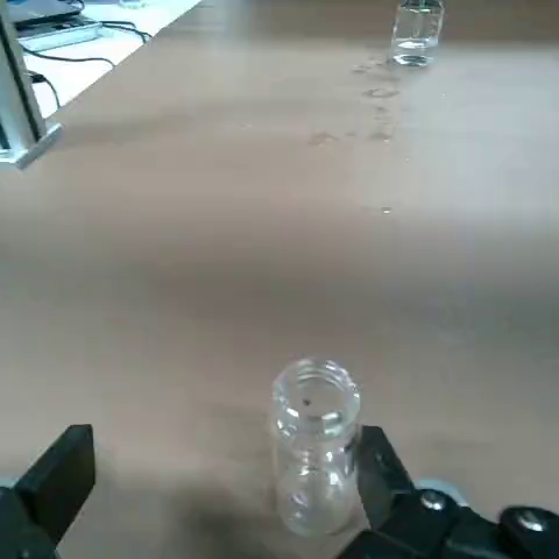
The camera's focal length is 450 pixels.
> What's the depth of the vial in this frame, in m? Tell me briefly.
Roughly 0.148m from the viewpoint.
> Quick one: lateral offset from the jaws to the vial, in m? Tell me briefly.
From here, 0.029m right.
